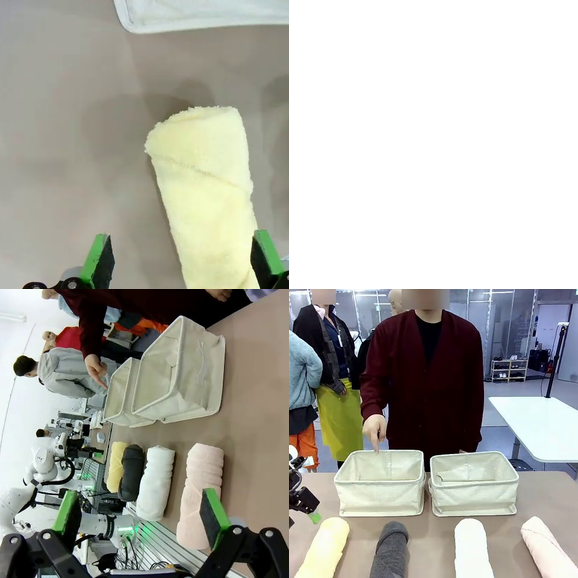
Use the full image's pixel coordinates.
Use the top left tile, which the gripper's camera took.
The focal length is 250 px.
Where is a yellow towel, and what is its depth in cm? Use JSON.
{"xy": [203, 199], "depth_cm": 18.6}
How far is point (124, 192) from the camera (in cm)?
22.8
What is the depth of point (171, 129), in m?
0.177
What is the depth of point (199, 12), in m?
0.166
